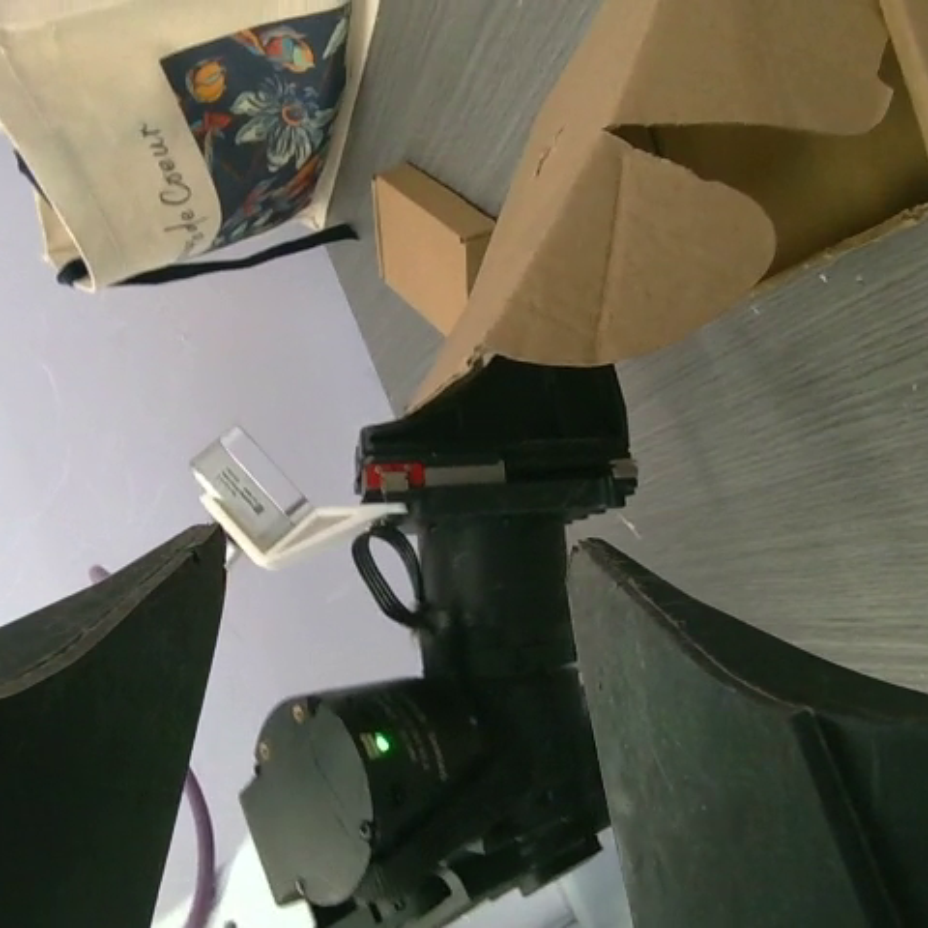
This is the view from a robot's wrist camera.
lateral delta fingertips to the tote bag seen at (176,126) -> 15cm left
how much further does the gripper need to advance to be level with the box seen at (434,236) -> ~33cm
depth of the tote bag seen at (176,126) -> ~49cm
